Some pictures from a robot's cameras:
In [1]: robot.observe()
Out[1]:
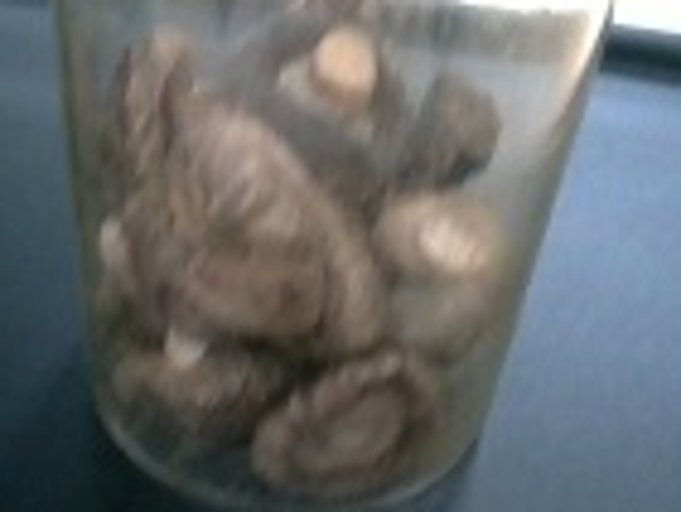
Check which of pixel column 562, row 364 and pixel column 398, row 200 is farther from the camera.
Pixel column 562, row 364 is further.
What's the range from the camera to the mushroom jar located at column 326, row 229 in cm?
Roughly 12.3 cm from the viewpoint.
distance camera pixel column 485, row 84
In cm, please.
It's roughly 11.8 cm from the lens.
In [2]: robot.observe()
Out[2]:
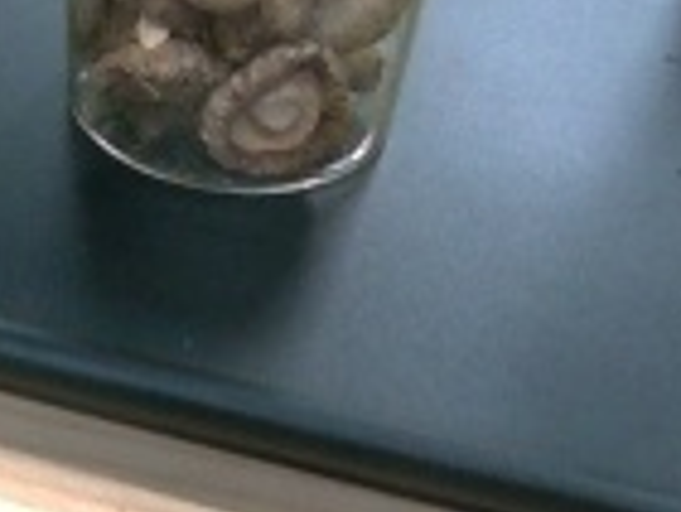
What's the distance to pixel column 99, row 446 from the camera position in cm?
Roughly 15.2 cm.
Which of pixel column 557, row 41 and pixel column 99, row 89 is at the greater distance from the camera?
Pixel column 557, row 41.
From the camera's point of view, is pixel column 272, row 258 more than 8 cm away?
Yes
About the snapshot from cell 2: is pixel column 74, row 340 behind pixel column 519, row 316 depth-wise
No
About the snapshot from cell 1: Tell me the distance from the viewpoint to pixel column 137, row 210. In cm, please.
About 12.7 cm from the camera.
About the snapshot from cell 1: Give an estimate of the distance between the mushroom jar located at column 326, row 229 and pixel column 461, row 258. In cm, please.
I'd say 1.9 cm.
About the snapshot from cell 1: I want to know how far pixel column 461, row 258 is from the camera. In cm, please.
About 13.3 cm.
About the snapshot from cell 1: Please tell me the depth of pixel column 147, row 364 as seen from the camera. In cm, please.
Looks like 14.1 cm.
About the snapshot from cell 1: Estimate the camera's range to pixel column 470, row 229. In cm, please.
The depth is 13.1 cm.
